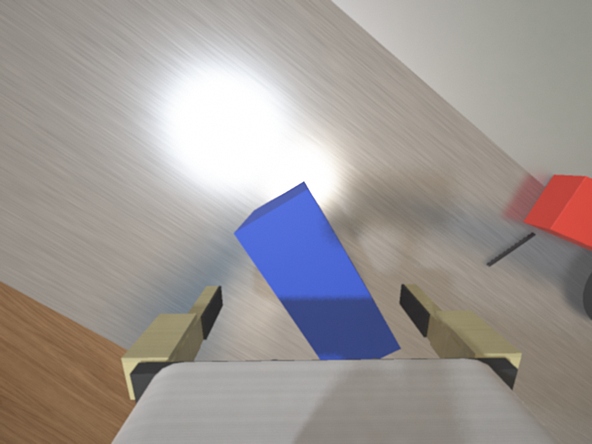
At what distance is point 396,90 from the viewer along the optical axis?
174 millimetres

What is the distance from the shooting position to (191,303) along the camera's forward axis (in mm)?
216

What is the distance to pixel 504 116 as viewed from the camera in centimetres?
17.9

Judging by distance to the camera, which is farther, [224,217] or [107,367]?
[107,367]

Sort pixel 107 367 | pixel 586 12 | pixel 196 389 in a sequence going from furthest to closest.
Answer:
pixel 107 367 → pixel 586 12 → pixel 196 389

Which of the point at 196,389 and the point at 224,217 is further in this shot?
the point at 224,217

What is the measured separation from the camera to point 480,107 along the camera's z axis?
0.178 m

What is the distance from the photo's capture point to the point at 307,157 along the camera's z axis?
0.186 meters

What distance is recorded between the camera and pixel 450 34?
16.6 centimetres

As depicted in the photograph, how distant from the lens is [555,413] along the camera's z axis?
0.806ft

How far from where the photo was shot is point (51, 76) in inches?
6.79

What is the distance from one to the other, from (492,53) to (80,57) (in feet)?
0.950

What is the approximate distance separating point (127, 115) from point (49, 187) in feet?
0.290

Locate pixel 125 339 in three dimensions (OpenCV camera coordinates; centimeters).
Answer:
(-16.0, 11.0, 22.6)

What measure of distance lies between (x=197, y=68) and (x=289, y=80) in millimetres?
65

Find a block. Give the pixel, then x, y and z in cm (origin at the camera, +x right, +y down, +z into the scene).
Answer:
(315,278), at (1.1, 3.2, 13.9)

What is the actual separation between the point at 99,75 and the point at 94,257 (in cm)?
14.3

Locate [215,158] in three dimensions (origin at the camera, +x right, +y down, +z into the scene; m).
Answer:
(-0.062, -0.049, 0.186)
